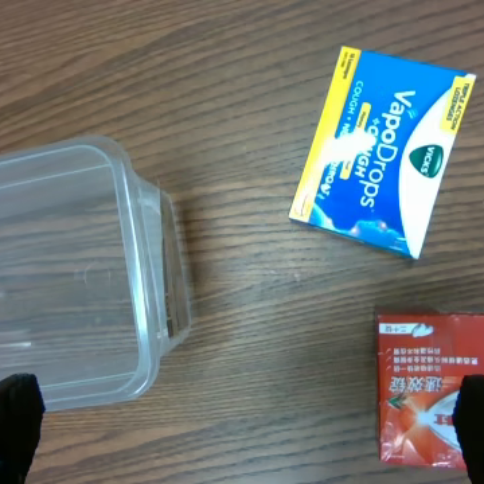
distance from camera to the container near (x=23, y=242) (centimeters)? 33.5 centimeters
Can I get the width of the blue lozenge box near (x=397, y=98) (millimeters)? 78 millimeters
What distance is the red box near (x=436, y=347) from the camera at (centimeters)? 24.9 centimeters
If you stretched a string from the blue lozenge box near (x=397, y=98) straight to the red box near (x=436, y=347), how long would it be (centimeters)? 14.8 centimeters
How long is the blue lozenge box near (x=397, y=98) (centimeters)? 11.1 centimeters
